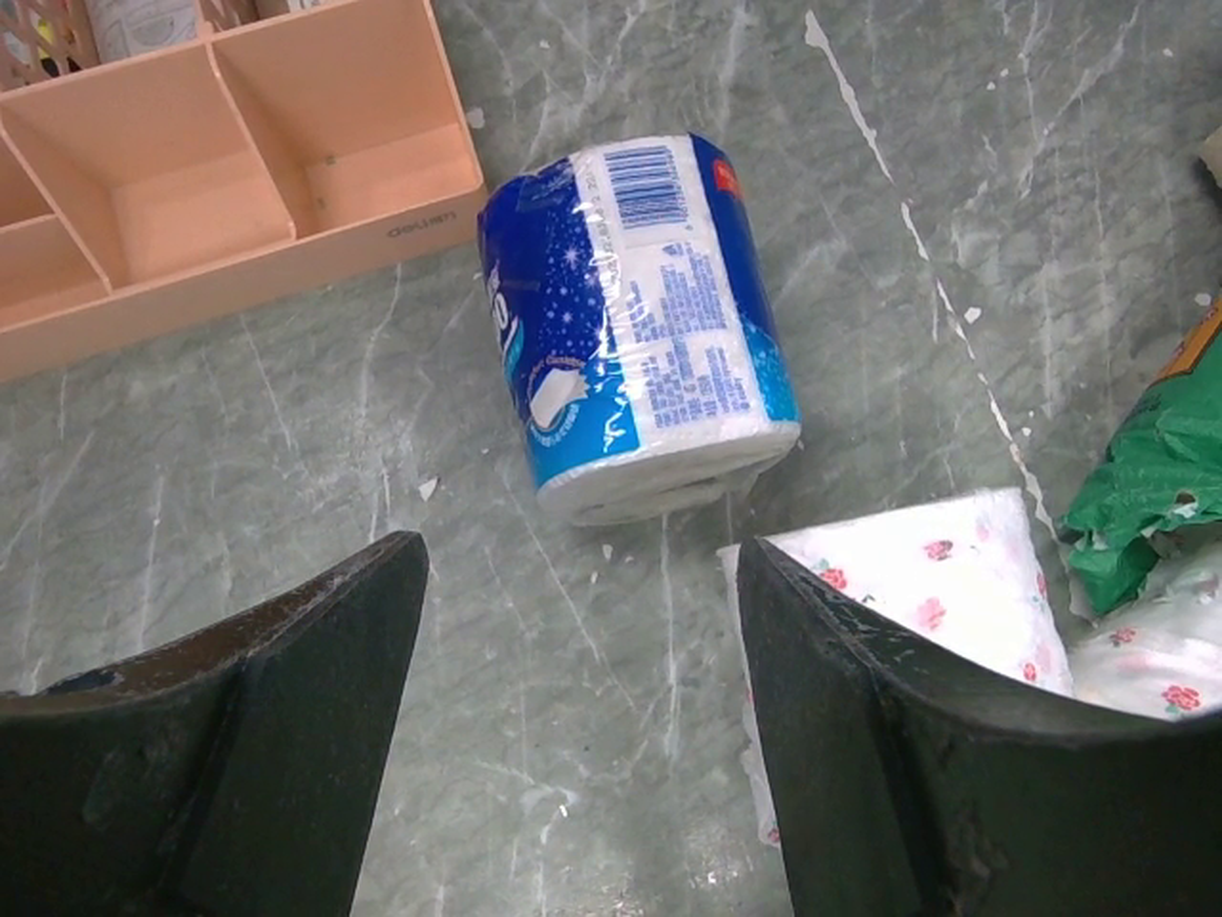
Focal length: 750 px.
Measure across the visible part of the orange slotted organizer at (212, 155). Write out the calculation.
Real size ≈ 10.6 cm
Edge pixels: (172, 47), (250, 305)
Size in pixels = sqrt((250 - 172)^2 + (305 - 47)^2) = 270 px
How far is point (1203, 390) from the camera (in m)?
0.281
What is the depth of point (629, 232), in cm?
24.5
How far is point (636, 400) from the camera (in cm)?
23.6
